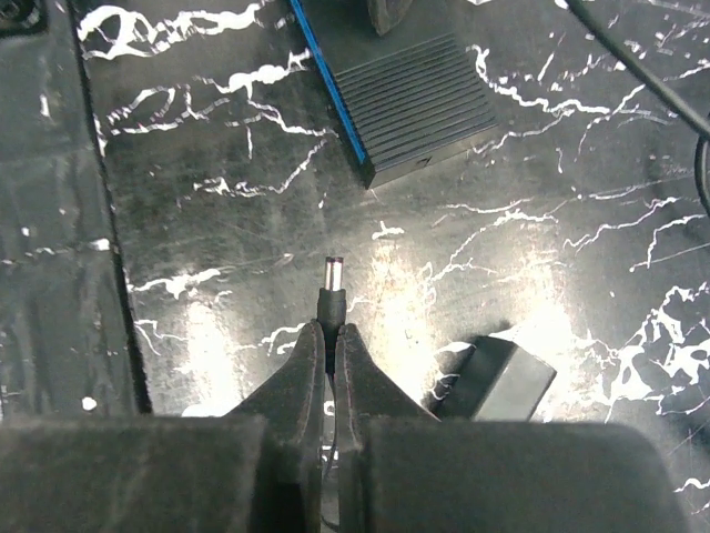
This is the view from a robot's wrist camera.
Is distance camera to the spot at (354,102) smaller than 0.12 meters? (Y/N)
Answer:
N
Do you have the small black block in sight? (Y/N)
Answer:
Y
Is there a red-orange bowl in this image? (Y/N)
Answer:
N
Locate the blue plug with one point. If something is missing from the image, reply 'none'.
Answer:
none
Which lies at a shorter distance from the camera: the spot at (130,64) or the spot at (333,307)?
Answer:
The spot at (333,307)
At which pixel can you see the black barrel plug, and how far away, in metres? If something is missing from the image, reply 'none'.
Answer:
(333,291), 0.143 meters
